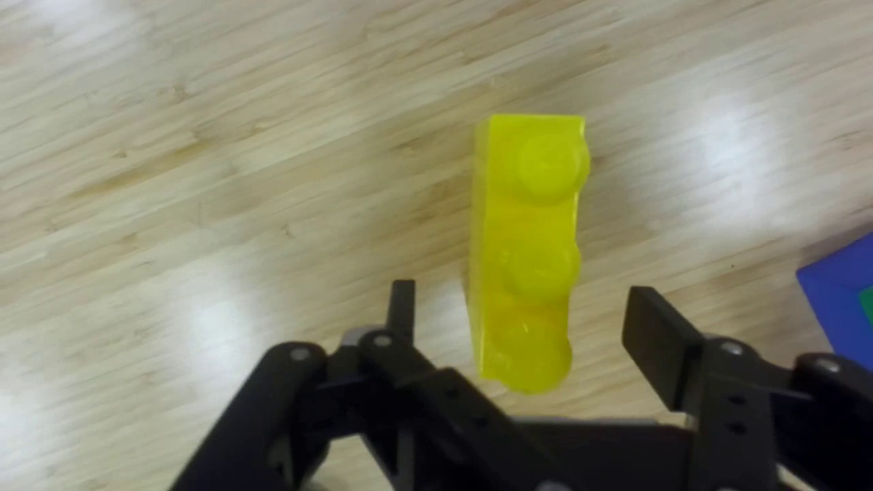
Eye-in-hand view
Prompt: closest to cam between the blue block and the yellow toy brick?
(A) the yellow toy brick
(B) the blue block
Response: (A)

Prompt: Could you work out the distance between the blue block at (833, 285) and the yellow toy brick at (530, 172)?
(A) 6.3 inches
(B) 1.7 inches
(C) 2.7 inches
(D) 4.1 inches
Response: (A)

